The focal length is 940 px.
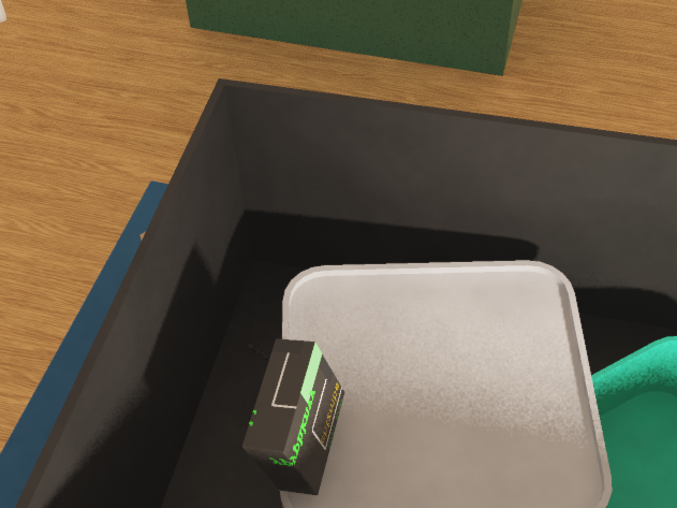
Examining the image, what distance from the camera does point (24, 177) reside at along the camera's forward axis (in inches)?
78.23

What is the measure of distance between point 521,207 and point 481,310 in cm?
9.3

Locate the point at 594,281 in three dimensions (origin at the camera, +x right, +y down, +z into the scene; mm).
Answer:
(224, 24, 817)

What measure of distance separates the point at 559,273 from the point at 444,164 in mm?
128

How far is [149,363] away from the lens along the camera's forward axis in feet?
2.209

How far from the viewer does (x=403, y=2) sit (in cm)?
206.4

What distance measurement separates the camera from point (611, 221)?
756 mm

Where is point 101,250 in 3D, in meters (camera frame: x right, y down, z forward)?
(-0.465, -0.006, 1.852)

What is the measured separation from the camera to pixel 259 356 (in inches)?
32.97

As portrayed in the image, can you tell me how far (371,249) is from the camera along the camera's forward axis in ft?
2.802

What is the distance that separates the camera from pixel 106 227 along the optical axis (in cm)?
189.1

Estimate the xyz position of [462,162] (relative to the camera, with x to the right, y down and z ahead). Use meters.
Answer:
(0.099, -0.072, 0.745)

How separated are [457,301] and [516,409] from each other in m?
0.104

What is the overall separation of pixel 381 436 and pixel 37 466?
0.823 ft

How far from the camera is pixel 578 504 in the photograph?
650 millimetres

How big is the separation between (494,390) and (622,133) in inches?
8.38

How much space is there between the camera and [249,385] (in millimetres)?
819
